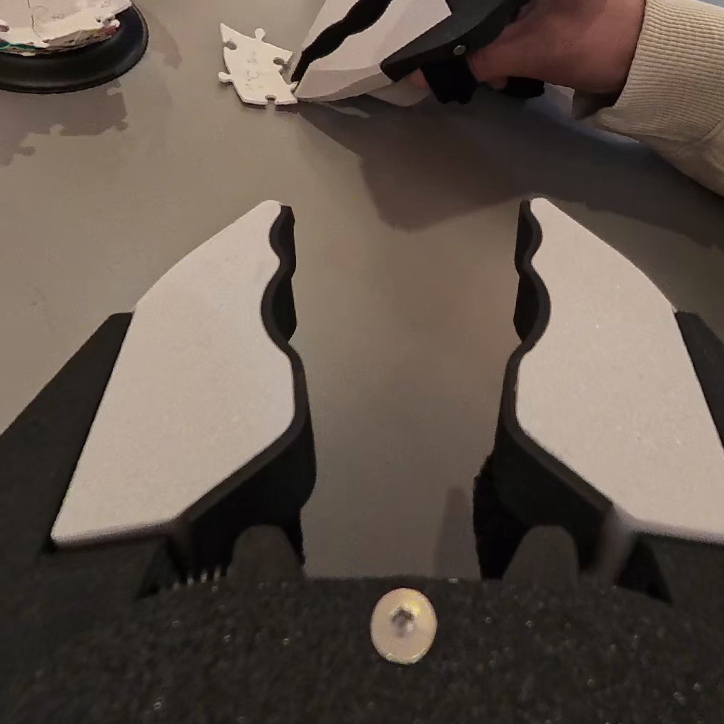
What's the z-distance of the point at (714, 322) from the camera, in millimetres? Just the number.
272
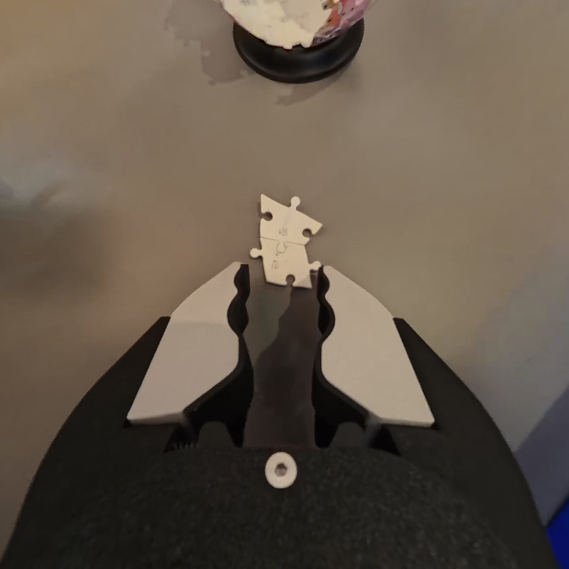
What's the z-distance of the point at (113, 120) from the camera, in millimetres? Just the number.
181
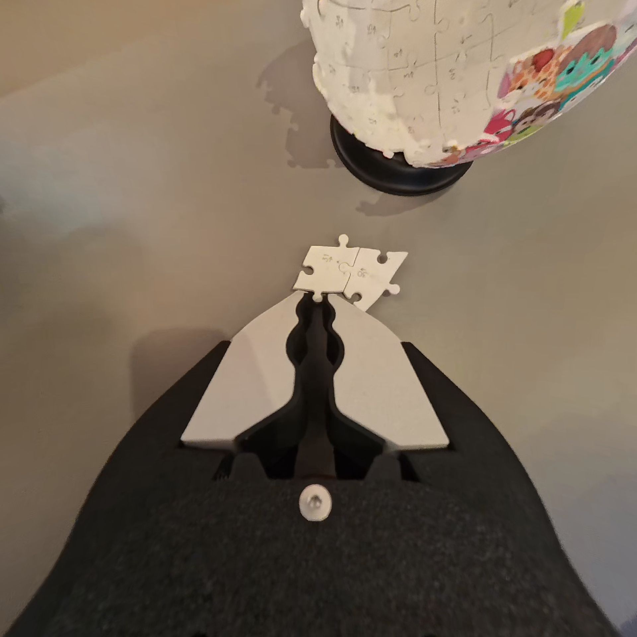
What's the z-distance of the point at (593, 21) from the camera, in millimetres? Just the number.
70
